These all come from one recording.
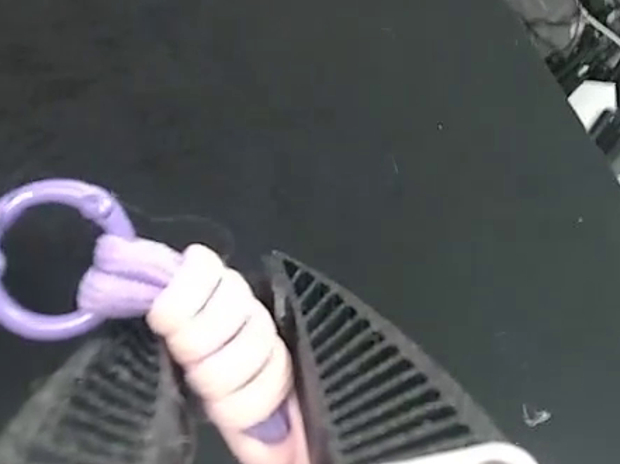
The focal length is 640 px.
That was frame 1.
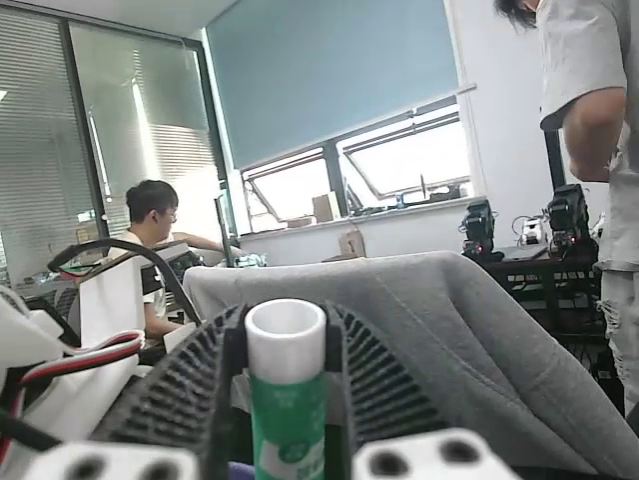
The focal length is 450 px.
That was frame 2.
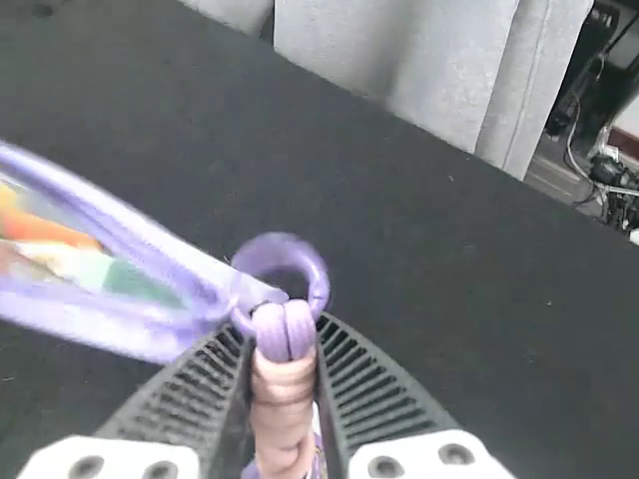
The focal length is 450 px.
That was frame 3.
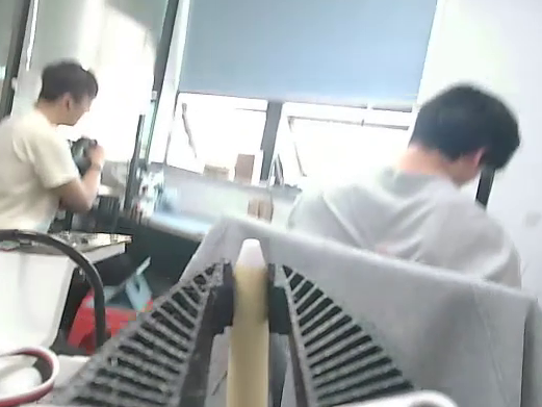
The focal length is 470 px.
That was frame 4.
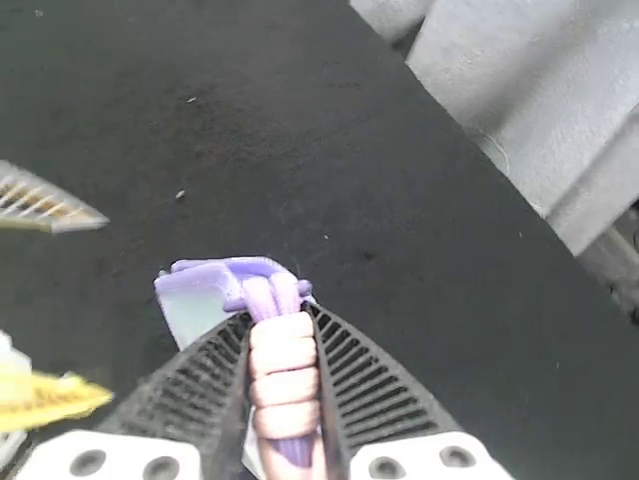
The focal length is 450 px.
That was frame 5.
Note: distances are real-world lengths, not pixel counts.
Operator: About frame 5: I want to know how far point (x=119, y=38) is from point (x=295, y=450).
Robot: ~16.4 inches
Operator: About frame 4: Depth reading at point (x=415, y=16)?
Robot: ~78.8 inches
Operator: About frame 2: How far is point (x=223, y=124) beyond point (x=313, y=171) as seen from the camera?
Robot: ~15.2 inches
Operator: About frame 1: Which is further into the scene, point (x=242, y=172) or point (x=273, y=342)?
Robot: Point (x=242, y=172)
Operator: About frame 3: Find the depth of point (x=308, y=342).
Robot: ~4.5 inches
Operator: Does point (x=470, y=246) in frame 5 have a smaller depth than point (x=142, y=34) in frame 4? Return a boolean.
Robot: True
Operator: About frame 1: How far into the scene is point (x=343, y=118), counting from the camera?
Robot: ~14.8 inches
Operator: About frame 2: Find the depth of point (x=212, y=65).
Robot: ~115.4 inches
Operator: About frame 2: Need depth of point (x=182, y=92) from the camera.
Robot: ~109.3 inches
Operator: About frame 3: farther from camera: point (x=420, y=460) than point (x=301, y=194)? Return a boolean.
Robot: False
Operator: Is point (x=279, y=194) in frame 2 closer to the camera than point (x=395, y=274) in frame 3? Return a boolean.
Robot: False
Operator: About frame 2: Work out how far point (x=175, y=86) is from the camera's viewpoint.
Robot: ~108.1 inches
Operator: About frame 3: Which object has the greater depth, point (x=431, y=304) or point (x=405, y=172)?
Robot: Point (x=405, y=172)
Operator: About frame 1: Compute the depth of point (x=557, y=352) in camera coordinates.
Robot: ~17.1 inches
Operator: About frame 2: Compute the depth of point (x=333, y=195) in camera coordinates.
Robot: ~96.9 inches
